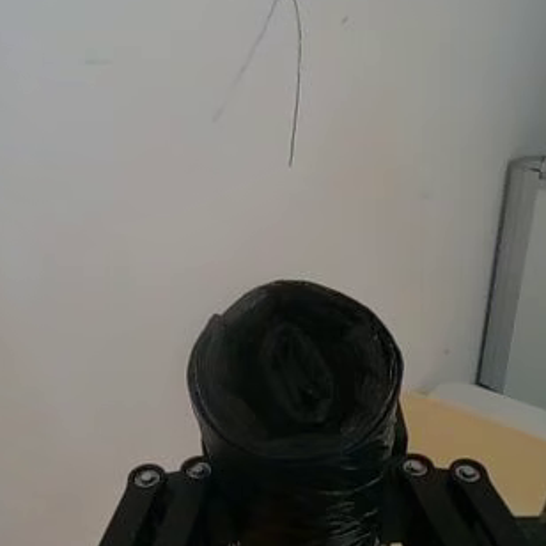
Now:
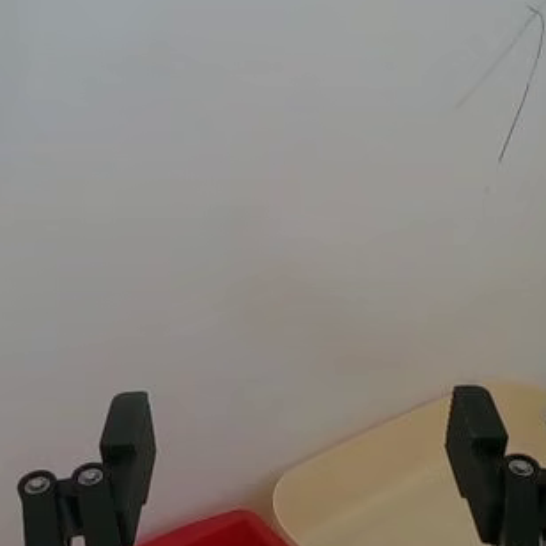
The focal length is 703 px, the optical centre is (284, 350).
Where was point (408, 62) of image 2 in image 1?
[132, 81]
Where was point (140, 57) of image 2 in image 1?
out of view
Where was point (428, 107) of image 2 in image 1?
[177, 127]
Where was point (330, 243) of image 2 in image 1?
[99, 319]
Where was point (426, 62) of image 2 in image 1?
[156, 76]
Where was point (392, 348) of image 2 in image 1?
hidden
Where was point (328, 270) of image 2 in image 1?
[108, 349]
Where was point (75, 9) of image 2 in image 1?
out of view
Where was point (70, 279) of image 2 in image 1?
out of view
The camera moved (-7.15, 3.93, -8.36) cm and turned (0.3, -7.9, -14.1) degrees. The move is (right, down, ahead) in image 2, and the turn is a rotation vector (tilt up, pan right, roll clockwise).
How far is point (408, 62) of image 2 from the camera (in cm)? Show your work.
In image 1: (132, 81)
Lens distortion: small
Without the rotation = (132, 81) rotated by (-0.3, 7.9, 14.1) degrees = (298, 72)
Disparity in x = 298 - 408 = -110 px
Pixels from centre = 298 - 284 = 14 px
Depth = (focal length * move right - pixels from centre * move ahead) / disparity = (703 * (-7.15) - 14 * (-8.36)) / (-110) = (-5026.45 - (-117.04)) / (-110) = -4909.41 / (-110) = 44.6 cm
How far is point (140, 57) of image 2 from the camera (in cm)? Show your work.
In image 1: out of view, so can't triangulate
Depth ~ 33.0 cm
